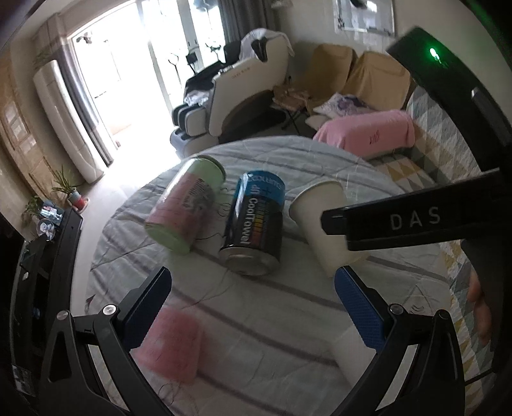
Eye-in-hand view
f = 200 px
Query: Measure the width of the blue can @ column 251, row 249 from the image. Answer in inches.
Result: Somewhere near 2.3 in.
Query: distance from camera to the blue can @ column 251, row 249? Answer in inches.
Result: It's roughly 6.8 in from the lens.
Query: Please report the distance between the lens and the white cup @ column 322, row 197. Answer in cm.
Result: The depth is 19.3 cm.
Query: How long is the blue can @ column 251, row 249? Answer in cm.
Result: I'd guess 12.1 cm.
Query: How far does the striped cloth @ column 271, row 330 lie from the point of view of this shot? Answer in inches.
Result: Estimated at 6.7 in.
